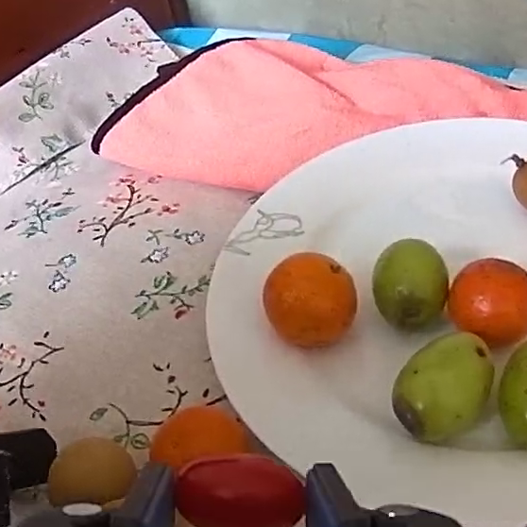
Prompt: Width across the orange near 305,295, please. Tell me briefly.
Response: roughly 0.032 meters

Prompt: Need depth of the orange near 305,295 from the camera. Tell me briefly.
Response: 0.233 meters.

Prompt: Nearer to camera: the flowered cloth near 11,278, or the red tomato near 227,495? Tell me briefly.
Response: Pretty sure it's the red tomato.

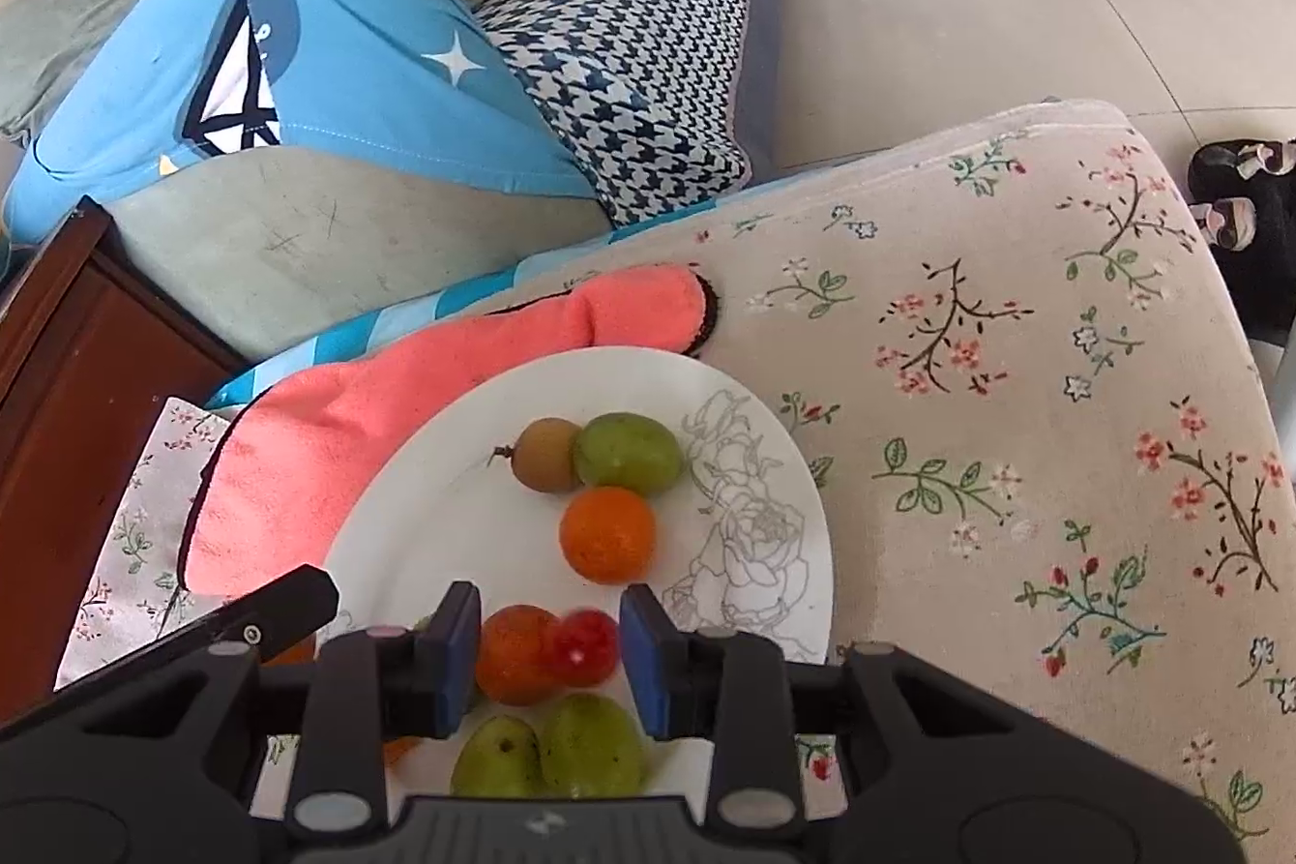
Prompt: Need depth of the red tomato near 582,642 from the camera. Tell me briefly.
Response: 0.194 meters.

